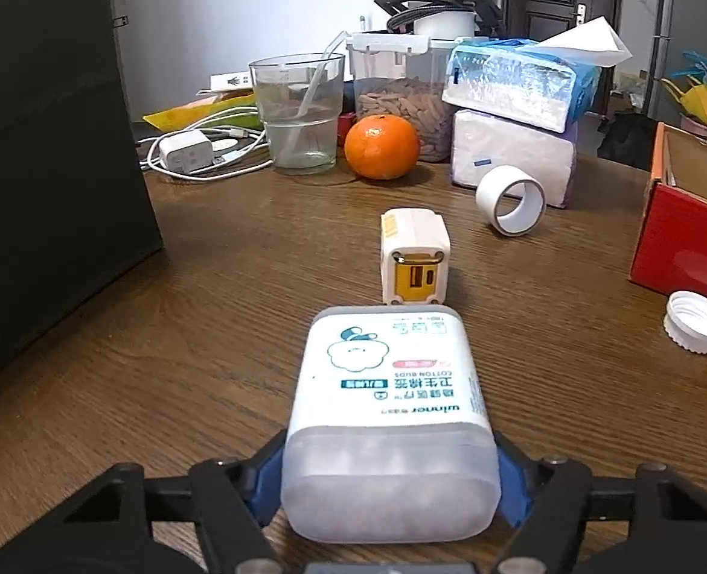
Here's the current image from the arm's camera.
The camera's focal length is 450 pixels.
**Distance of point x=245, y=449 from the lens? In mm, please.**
172 mm

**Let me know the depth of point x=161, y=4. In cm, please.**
291.0 cm

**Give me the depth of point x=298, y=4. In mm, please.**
2464 mm

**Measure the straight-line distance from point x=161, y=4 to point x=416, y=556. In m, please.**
4.024 m

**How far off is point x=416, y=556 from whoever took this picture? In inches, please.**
4.9 in

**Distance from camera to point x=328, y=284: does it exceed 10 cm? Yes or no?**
yes

